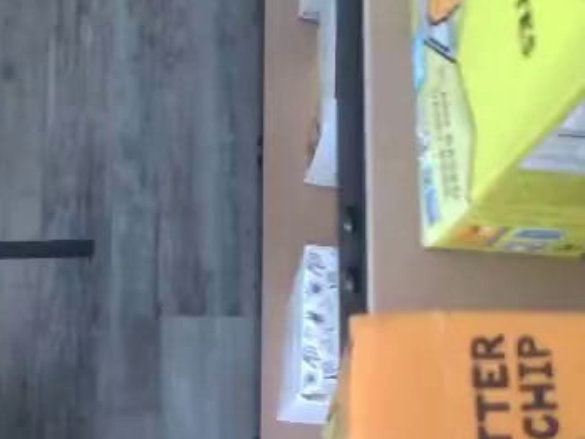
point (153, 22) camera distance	1128 mm
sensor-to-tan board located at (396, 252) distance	309 mm
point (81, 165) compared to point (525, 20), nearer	Point (525, 20)
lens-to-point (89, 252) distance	1041 mm
